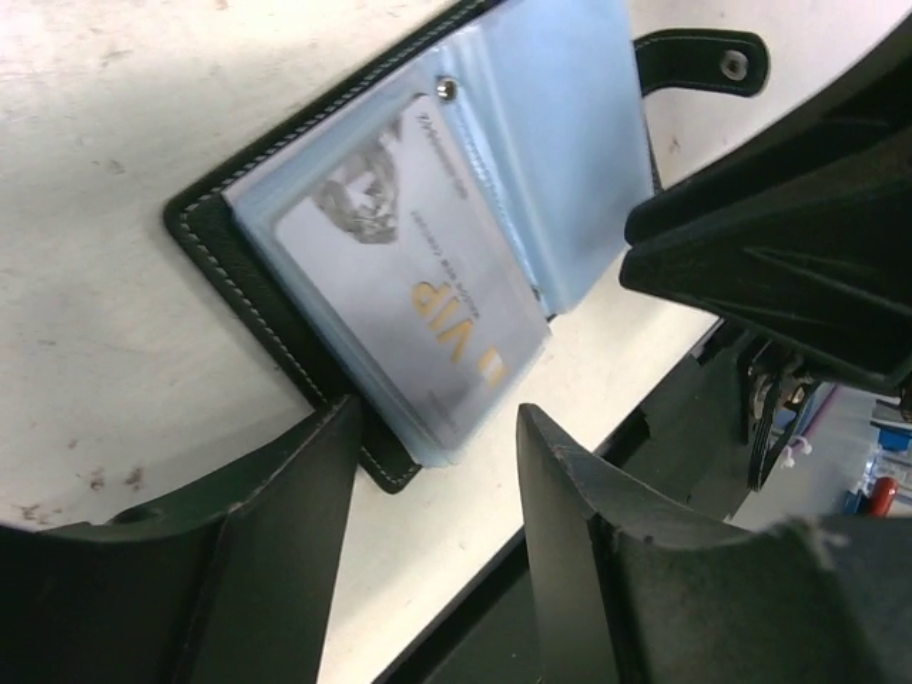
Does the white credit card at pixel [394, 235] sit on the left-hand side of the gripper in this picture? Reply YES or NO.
YES
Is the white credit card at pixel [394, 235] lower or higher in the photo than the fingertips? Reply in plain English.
In the photo, the white credit card at pixel [394, 235] appears higher than the fingertips.
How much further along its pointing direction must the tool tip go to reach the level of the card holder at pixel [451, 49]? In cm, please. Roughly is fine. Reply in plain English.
The approach-axis offset between the TCP and the card holder at pixel [451, 49] is 7 cm.
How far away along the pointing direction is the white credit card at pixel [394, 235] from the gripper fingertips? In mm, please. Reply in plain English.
The approach-axis offset between the TCP and the white credit card at pixel [394, 235] is 29 mm.
